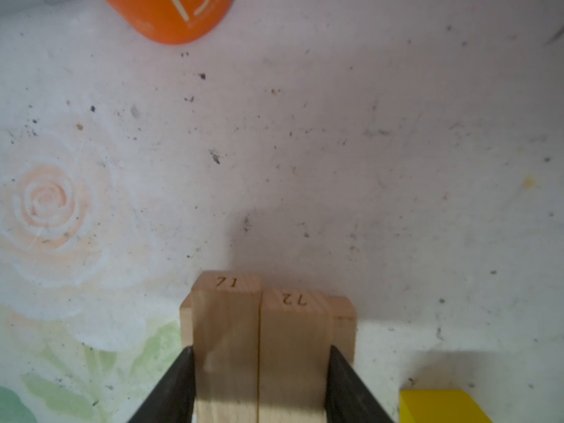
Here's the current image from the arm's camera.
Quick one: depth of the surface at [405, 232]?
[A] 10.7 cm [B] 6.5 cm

[A]

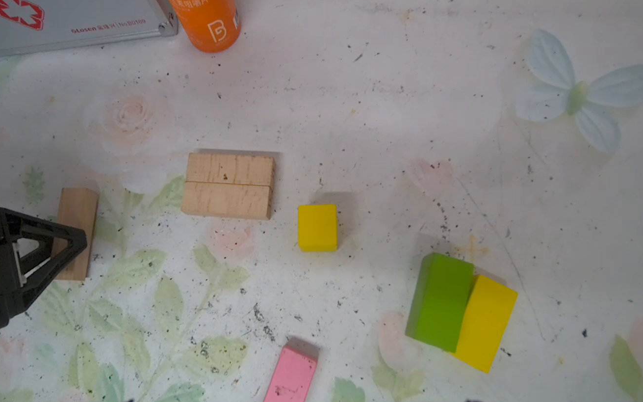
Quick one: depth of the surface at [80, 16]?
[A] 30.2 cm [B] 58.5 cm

[A]

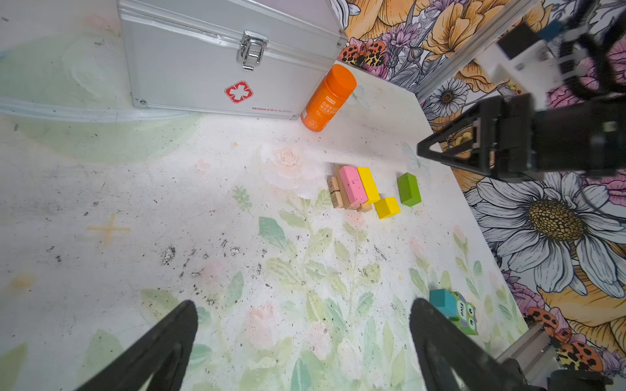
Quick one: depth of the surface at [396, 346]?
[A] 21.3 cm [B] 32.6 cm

[B]

